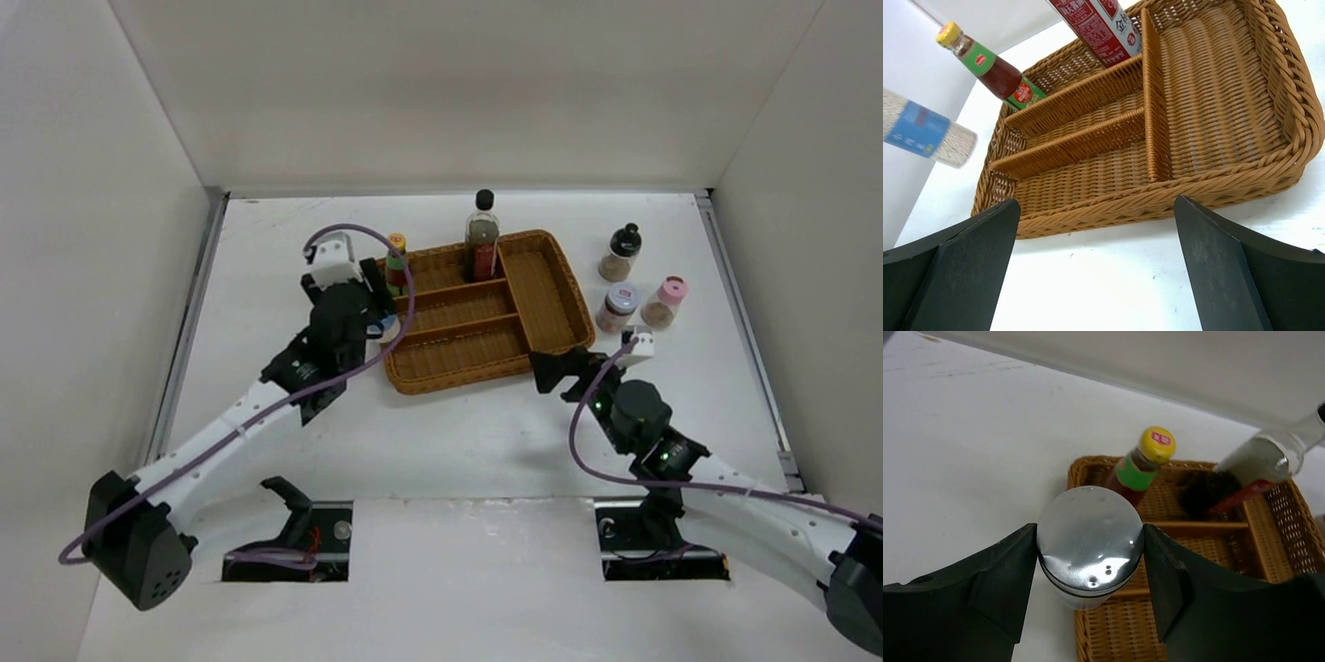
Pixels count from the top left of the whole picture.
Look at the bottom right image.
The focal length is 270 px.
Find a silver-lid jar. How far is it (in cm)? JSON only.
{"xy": [1088, 553], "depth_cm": 12.8}
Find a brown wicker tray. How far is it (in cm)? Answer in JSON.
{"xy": [1228, 558], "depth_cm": 42.6}
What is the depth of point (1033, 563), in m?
0.140
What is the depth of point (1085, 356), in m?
0.534
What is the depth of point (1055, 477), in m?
0.425
